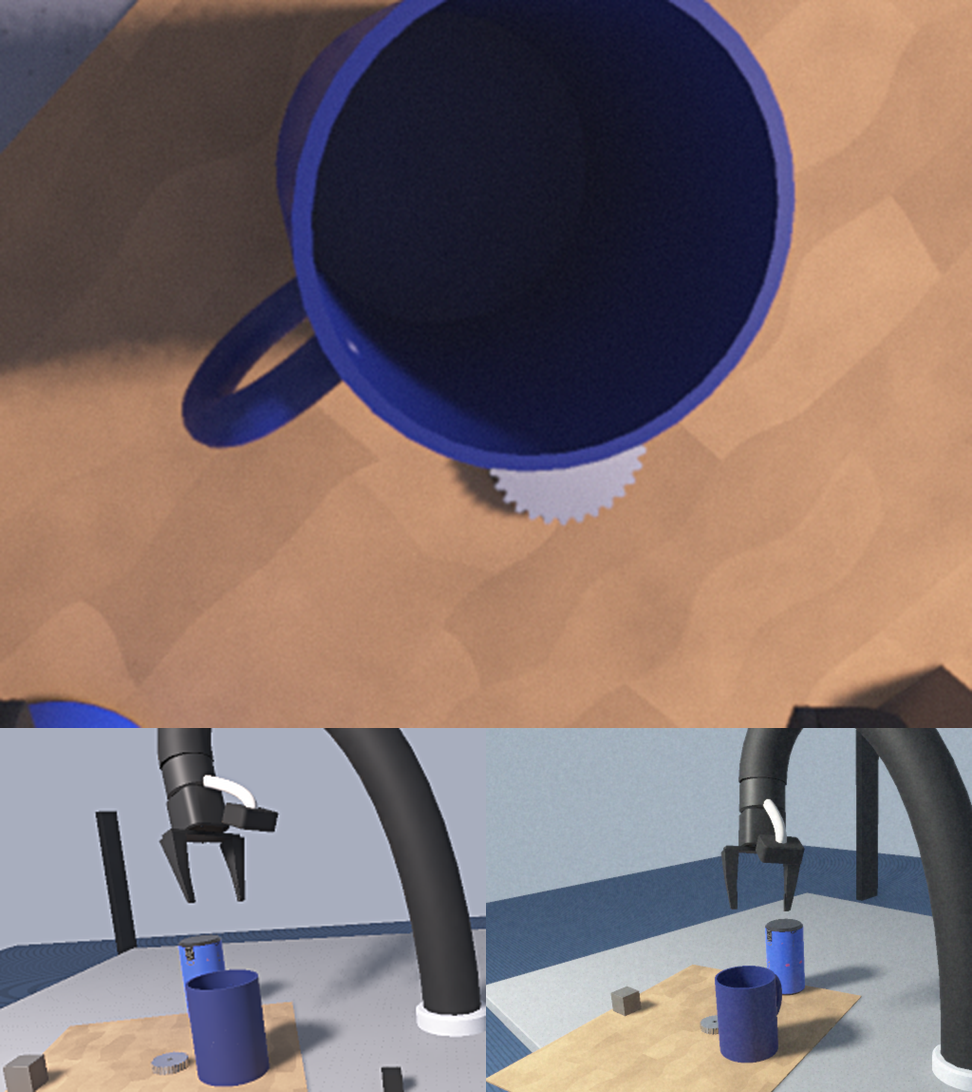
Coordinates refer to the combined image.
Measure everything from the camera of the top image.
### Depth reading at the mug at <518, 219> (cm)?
27.7

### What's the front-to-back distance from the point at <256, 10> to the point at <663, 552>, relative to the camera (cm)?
6.5

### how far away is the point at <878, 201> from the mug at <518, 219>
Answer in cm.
10.6

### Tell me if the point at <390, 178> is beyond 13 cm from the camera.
Yep.

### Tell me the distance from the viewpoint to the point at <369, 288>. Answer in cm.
27.3

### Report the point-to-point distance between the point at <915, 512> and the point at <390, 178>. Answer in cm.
19.9

